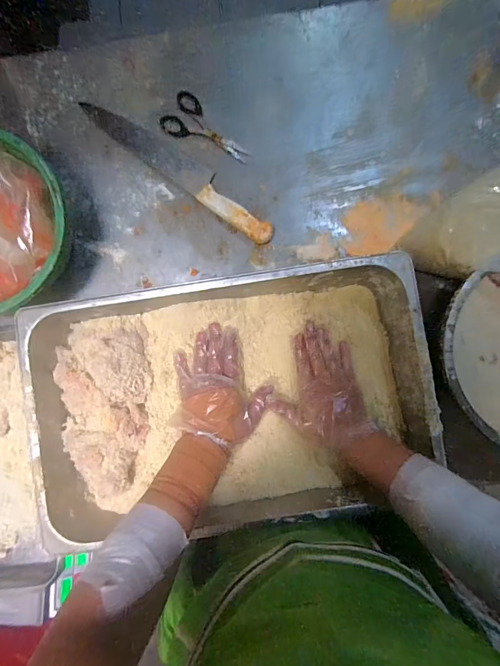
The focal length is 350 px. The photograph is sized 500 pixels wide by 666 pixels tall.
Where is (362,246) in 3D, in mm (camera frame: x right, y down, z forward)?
(186, -144, 584)

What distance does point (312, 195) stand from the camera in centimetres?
58.0

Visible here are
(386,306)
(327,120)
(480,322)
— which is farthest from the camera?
(327,120)

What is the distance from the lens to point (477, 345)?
0.47 metres

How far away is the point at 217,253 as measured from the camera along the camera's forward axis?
579 mm

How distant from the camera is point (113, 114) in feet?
1.93

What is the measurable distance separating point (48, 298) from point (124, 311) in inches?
5.82

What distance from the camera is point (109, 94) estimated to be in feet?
1.95

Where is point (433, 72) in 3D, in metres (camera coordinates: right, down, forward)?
(0.313, -0.446, 0.600)

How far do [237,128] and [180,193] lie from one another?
146 millimetres

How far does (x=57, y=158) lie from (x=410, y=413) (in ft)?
2.25

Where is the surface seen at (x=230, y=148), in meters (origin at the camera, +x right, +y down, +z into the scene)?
(-0.033, -0.308, 0.586)

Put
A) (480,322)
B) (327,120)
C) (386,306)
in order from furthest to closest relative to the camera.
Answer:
(327,120), (386,306), (480,322)

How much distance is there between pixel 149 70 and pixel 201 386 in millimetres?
534

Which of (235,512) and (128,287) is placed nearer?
(235,512)

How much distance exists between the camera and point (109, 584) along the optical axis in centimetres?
31.5

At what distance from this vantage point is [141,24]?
1.940ft

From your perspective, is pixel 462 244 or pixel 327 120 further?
pixel 327 120

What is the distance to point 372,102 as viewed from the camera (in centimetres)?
59.4

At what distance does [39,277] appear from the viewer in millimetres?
476

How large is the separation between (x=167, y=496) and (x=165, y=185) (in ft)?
1.55

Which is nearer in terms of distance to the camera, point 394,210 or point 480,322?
point 480,322

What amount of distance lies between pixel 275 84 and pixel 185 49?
16.2cm
